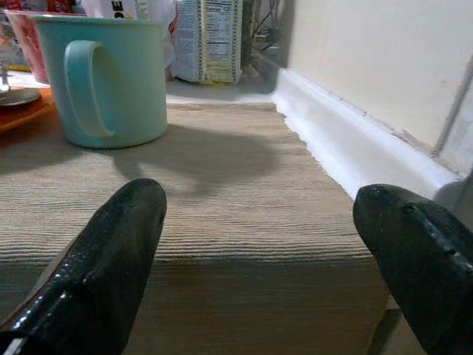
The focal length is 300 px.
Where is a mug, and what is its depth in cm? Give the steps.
Position in the image: (103, 75)
Endpoints: (50, 83), (164, 77)
Size in pixels = √((164 - 50)² + (83 - 77)²) = 114 px
Physical size ≈ 7.1 cm
Distance from the camera = focal length × physical size / size in pixels = 300 × 7.1 / 114 = 18.7 cm
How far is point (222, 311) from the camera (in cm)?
13.0
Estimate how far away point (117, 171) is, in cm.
17.2
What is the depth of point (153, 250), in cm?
8.9
